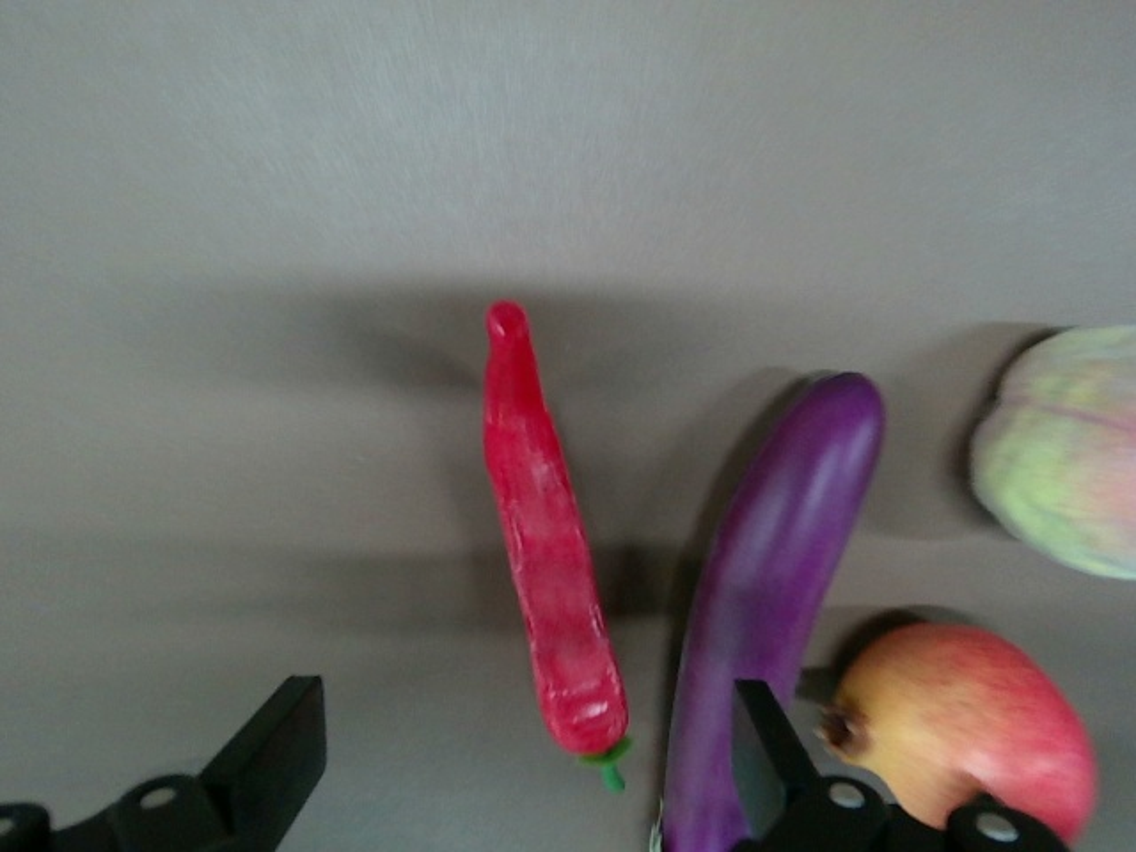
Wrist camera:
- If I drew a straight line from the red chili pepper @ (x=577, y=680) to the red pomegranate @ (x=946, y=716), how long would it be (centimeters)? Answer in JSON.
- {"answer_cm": 12.0}
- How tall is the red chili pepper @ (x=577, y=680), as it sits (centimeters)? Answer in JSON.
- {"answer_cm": 2.5}
